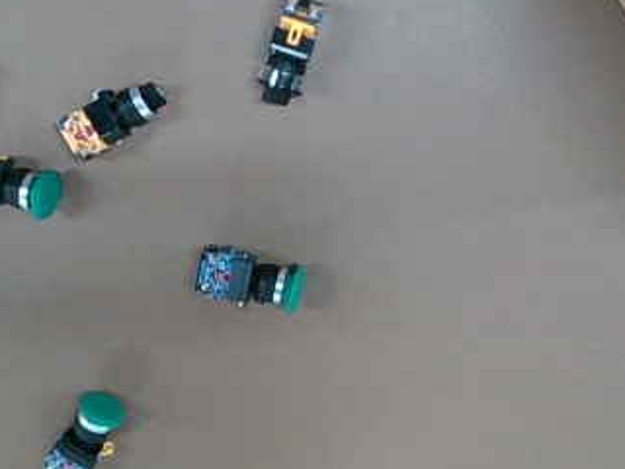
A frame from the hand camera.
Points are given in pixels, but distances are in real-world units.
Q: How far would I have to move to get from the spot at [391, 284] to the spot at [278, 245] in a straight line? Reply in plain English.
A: The direct distance between the spot at [391, 284] and the spot at [278, 245] works out to 0.094 metres.
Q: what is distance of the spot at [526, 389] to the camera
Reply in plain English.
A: Along the camera's viewing axis, the spot at [526, 389] is 0.610 metres out.
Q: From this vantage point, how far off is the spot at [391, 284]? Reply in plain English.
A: The distance from the camera to the spot at [391, 284] is 0.596 metres.
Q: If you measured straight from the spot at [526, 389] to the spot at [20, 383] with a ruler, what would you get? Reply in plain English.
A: Between the spot at [526, 389] and the spot at [20, 383], the distance is 0.415 metres.
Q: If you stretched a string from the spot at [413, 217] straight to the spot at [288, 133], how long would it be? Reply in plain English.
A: The actual distance between the spot at [413, 217] and the spot at [288, 133] is close to 0.115 metres.
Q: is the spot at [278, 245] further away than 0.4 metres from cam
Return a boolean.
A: true
